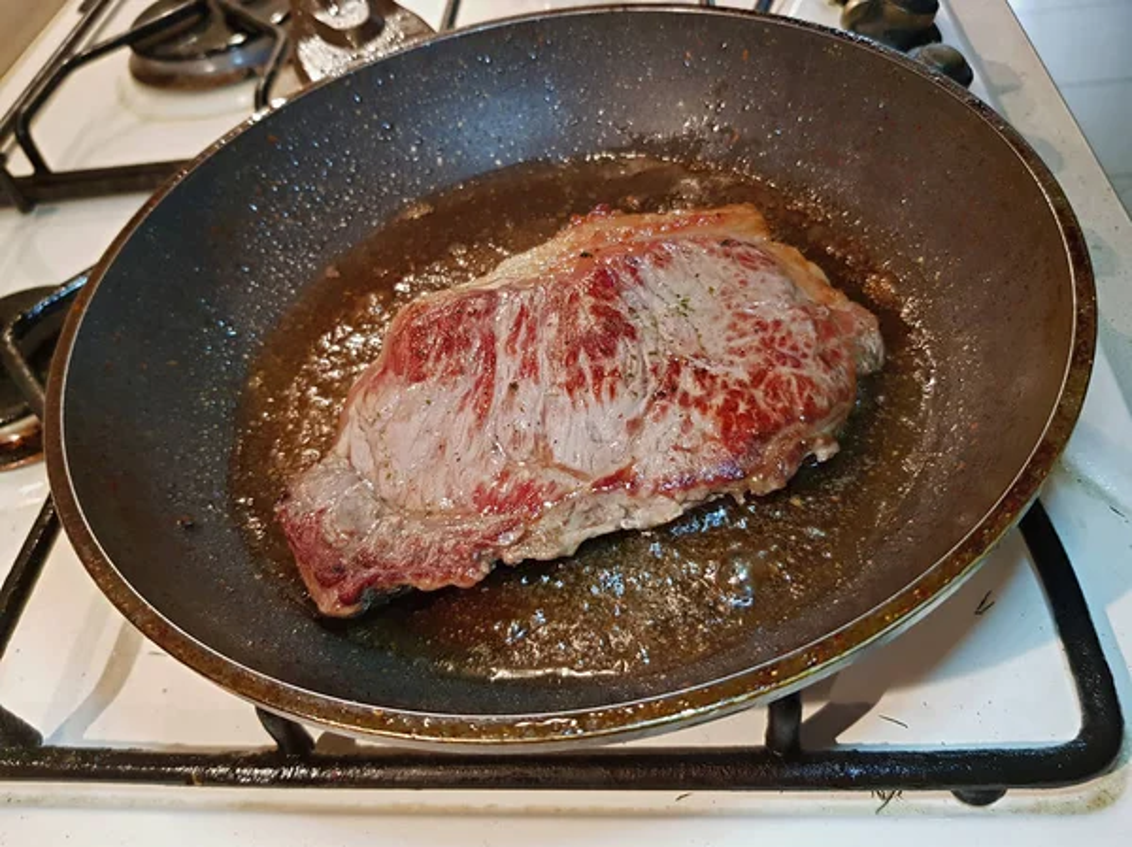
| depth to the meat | 334 mm |
